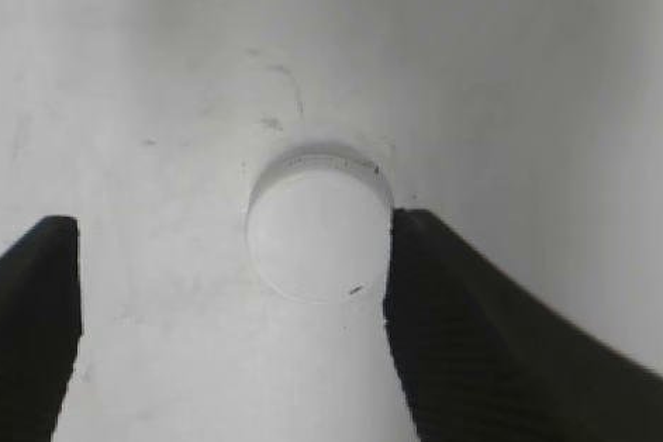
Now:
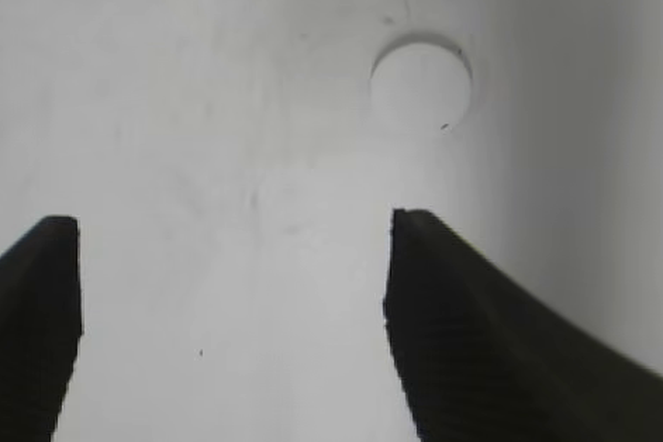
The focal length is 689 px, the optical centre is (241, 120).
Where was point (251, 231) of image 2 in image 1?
[92, 413]
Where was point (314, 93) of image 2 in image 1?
[170, 227]
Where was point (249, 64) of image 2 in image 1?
[71, 185]
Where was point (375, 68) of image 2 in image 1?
[256, 193]
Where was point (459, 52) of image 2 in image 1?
[377, 171]
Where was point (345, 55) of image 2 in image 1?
[212, 174]
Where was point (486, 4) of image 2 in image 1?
[414, 104]
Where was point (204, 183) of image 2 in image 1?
hidden
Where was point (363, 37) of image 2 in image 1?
[237, 148]
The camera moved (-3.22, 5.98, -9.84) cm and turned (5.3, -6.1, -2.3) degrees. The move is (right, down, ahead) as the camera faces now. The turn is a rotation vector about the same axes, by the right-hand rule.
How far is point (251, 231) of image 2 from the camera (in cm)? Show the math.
Same point in image 1: (92, 413)
Lens distortion: small
Corrected for the turn = (92, 413) rotated by (-5.3, 6.1, 2.3) degrees = (149, 480)
Disparity in y = 480 - 231 = 249 px
Pixels from centre = 480 - 120 = 360 px
Depth = (focal length * move down - pixels from centre * move ahead) / disparity = (689 * 5.98 - 360 * (-9.84)) / 249 = (4120.22 - (-3542.4)) / 249 = 7662.62 / 249 = 30.8 cm
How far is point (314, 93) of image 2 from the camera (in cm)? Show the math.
Same point in image 1: (170, 227)
Lens distortion: small
Corrected for the turn = (170, 227) rotated by (-5.3, 6.1, 2.3) degrees = (237, 291)
Disparity in y = 291 - 93 = 198 px
Pixels from centre = 291 - 120 = 171 px
Depth = (focal length * move down - pixels from centre * move ahead) / disparity = (689 * 5.98 - 171 * (-9.84)) / 198 = (4120.22 - (-1682.64)) / 198 = 5802.86 / 198 = 29.3 cm
